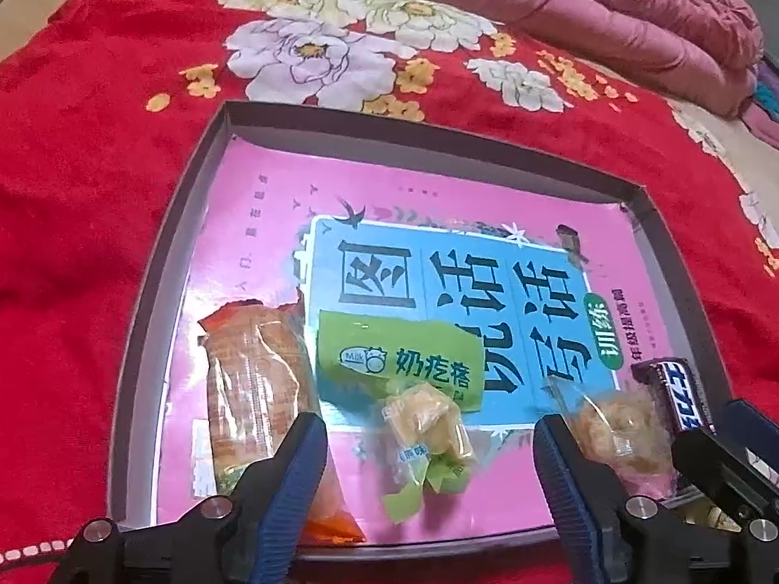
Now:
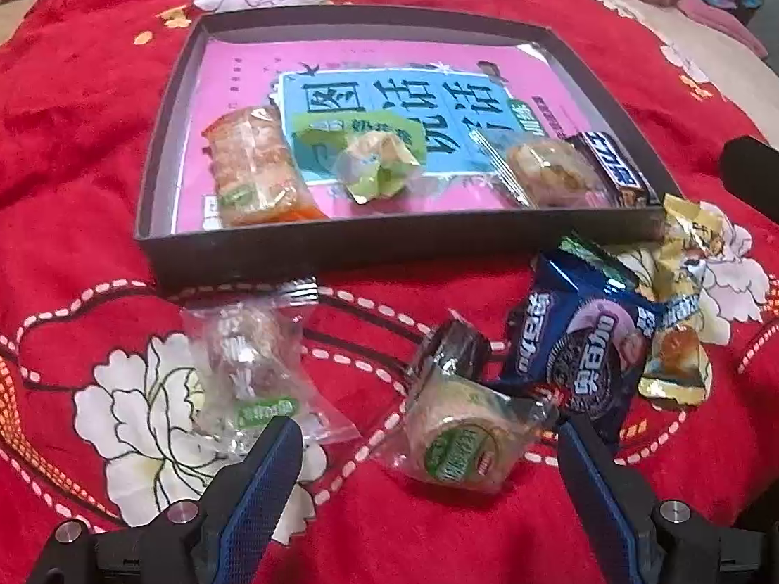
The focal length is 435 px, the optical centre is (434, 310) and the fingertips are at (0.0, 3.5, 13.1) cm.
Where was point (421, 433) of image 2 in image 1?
out of view
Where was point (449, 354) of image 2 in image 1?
out of view
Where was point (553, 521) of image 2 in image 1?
out of view
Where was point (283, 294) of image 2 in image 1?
out of view
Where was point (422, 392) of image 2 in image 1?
out of view
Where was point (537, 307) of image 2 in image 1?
out of view
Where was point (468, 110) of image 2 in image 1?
[539, 315]
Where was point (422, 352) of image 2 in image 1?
out of view
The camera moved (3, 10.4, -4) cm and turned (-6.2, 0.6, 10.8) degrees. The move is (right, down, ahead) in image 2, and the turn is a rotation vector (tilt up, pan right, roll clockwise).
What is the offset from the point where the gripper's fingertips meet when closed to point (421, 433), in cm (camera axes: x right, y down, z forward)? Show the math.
In image 1: out of view, so can't triangulate
Estimated depth ≈ 14.1 cm
Right of the camera = (x - centre x) * depth / focal length = (421 - 434) * 14.1 / 435 = -0.4 cm
Down from the camera = (y - centre y) * depth / focal length = (433 - 310) * 14.1 / 435 = 4.0 cm
Offset = (right, down, depth) - fingertips = (-0.4, 4.0, 14.1) - (0.0, 3.5, 13.1) = (-0.4, 0.5, 1.0) cm
If I closed now, would that point be between the fingertips? maybe
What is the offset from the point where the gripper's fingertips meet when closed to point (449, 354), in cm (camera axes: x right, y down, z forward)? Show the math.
In image 1: out of view, so can't triangulate
Estimated depth ≈ 16.7 cm
Right of the camera = (x - centre x) * depth / focal length = (449 - 434) * 16.7 / 435 = 0.6 cm
Down from the camera = (y - centre y) * depth / focal length = (354 - 310) * 16.7 / 435 = 1.7 cm
Offset = (right, down, depth) - fingertips = (0.6, 1.7, 16.7) - (0.0, 3.5, 13.1) = (0.6, -1.8, 3.6) cm
If I closed now, would that point be between the fingertips? no
